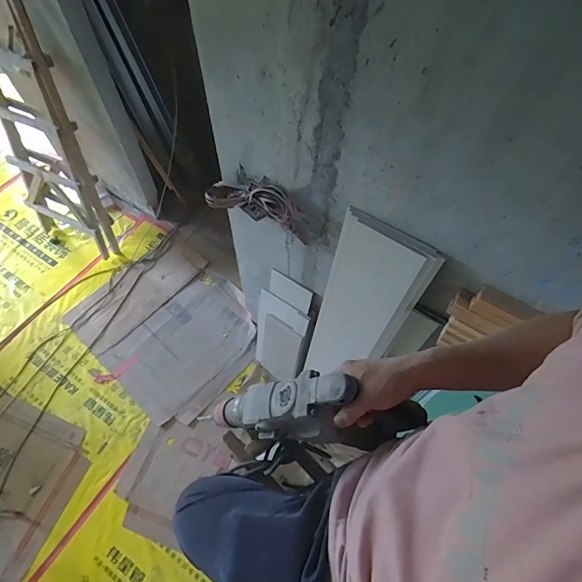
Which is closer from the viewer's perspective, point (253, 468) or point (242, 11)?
point (253, 468)

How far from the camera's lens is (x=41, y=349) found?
2.260 m

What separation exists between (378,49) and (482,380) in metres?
0.616

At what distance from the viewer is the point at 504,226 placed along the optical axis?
867 mm

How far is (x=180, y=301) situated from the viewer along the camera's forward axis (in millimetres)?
2438

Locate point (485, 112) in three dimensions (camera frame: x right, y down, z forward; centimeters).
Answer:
(35.1, -32.2, 68.0)

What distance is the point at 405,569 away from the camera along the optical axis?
31.6cm

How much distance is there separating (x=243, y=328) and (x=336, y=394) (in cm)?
190.2

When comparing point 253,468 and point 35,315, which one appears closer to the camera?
point 253,468

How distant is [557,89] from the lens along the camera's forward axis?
588 millimetres

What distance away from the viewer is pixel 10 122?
207.7 centimetres

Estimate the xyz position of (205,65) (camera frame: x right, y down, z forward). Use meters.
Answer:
(-0.226, -0.592, 0.989)

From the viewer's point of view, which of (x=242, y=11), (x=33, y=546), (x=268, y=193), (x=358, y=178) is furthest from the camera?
(x=33, y=546)

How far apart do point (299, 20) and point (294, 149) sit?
12.80 inches

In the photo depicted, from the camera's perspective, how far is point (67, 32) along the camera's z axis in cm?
163.1

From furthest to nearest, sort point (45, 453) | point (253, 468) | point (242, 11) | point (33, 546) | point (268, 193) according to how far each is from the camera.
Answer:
point (45, 453), point (33, 546), point (268, 193), point (242, 11), point (253, 468)

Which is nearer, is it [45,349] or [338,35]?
[338,35]

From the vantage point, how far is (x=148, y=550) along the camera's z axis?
181.1 cm

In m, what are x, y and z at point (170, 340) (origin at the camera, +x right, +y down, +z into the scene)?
(-0.744, 0.306, 2.322)

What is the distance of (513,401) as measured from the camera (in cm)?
32.0

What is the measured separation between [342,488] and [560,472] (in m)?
0.383

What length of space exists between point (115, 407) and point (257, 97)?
1870 millimetres

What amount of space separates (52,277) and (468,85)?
8.491 feet
